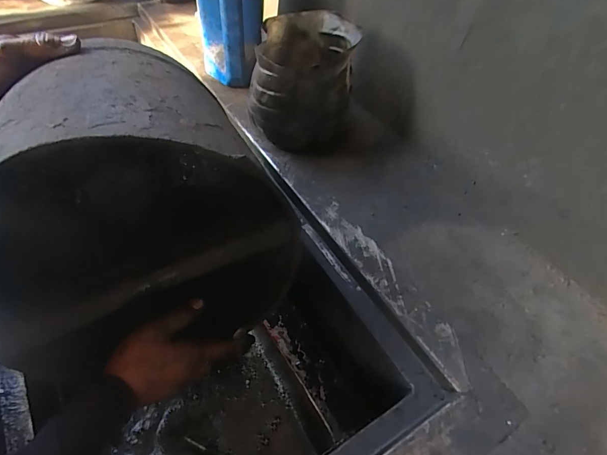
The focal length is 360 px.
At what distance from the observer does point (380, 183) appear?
598 millimetres

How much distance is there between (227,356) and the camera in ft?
1.325

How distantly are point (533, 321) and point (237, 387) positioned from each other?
40.8cm

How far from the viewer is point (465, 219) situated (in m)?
0.560

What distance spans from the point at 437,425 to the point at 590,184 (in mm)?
337

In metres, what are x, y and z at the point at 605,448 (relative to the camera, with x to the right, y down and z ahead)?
(0.297, 0.221, 0.382)

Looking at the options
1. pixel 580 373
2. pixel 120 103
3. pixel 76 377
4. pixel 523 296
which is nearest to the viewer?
pixel 120 103

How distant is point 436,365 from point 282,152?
0.395 m

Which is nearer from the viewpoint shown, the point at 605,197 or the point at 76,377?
the point at 76,377

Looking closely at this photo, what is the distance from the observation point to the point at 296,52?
621 millimetres

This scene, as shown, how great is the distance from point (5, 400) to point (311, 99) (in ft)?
1.752

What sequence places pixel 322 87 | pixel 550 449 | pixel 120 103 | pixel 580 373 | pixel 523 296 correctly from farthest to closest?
pixel 322 87
pixel 523 296
pixel 580 373
pixel 550 449
pixel 120 103

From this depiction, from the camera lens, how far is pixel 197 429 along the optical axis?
0.481m

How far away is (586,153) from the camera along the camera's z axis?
457 millimetres

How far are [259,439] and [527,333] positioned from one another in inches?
14.67

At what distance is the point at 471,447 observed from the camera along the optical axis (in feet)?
1.211

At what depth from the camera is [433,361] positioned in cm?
42.3

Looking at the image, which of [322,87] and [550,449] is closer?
[550,449]

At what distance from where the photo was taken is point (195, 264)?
31.9 cm

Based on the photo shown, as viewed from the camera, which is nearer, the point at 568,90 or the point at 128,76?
the point at 128,76

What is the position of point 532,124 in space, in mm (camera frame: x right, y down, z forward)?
(288, -130, 490)

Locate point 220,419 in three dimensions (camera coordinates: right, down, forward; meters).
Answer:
(-0.122, 0.278, 0.495)

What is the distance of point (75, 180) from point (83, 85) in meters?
0.241
